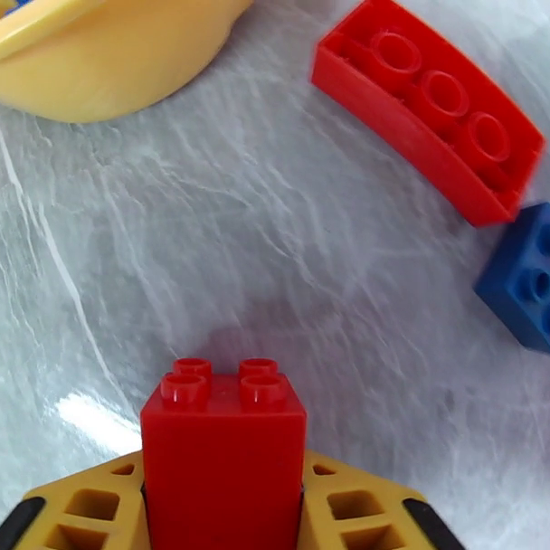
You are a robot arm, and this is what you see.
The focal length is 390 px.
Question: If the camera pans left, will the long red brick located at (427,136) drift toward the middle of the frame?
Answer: no

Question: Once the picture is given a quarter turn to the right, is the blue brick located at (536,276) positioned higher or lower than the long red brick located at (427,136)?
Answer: lower

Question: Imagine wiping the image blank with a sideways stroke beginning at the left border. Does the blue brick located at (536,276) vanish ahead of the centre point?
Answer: no

